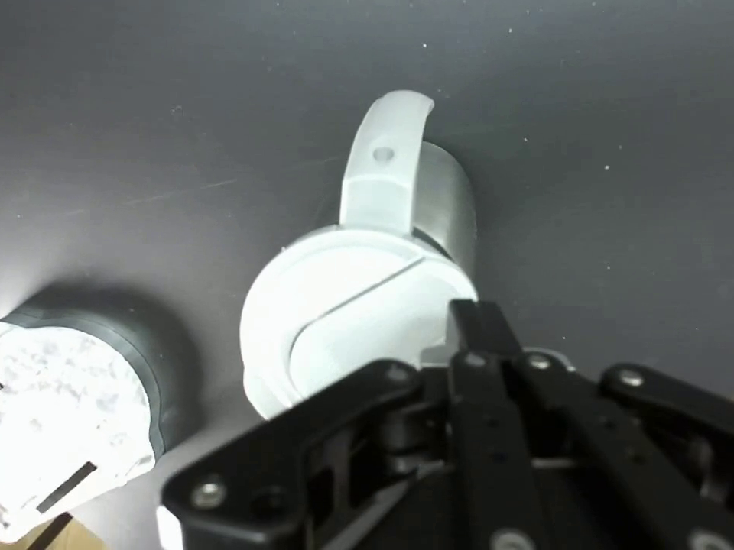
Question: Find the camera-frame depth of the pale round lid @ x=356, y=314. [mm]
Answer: 187

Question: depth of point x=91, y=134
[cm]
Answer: 43.4

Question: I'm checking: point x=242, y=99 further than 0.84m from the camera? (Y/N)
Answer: N

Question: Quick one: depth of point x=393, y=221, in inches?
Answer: 7.9

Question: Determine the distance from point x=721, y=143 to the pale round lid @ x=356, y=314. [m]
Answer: 0.325

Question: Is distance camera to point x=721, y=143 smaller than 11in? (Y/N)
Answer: N

